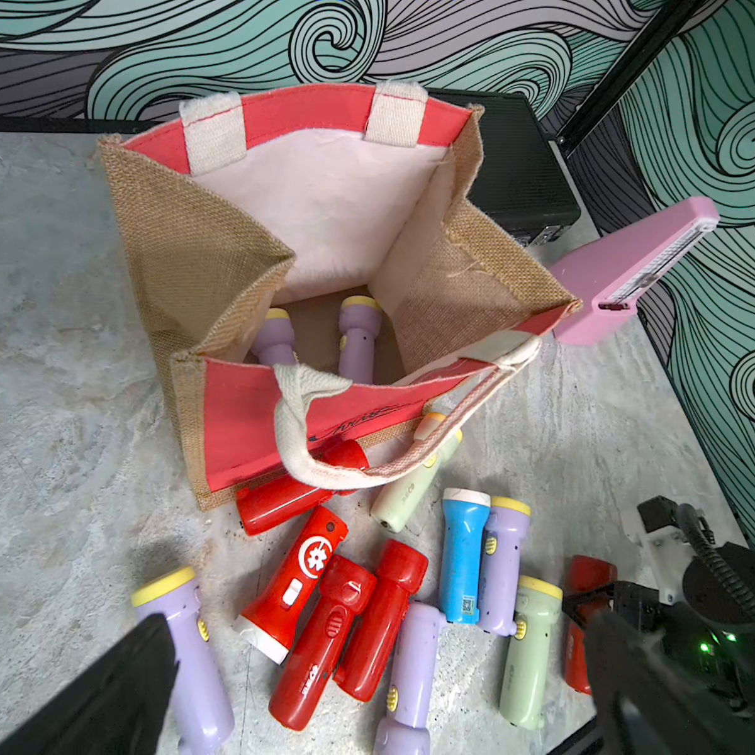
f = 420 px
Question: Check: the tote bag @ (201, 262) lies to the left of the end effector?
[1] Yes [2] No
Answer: [1]

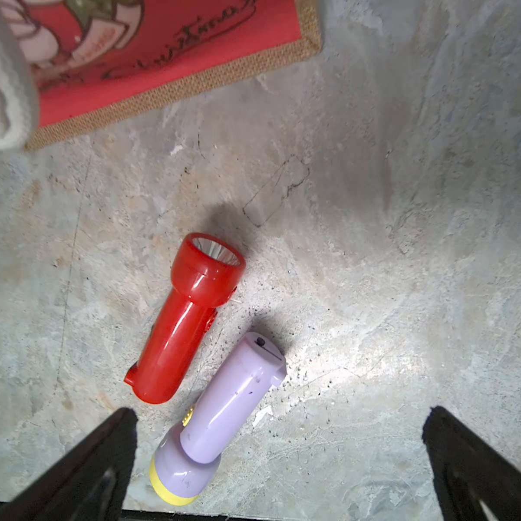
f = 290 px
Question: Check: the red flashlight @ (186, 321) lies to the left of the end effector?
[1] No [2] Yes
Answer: [2]

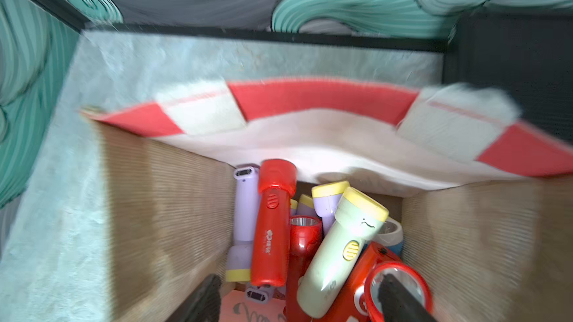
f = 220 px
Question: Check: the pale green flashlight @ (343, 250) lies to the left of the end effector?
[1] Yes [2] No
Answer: [2]

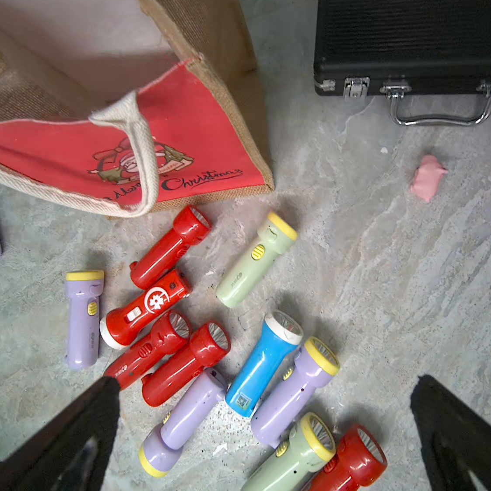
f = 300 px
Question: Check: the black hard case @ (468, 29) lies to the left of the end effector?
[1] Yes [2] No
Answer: [2]

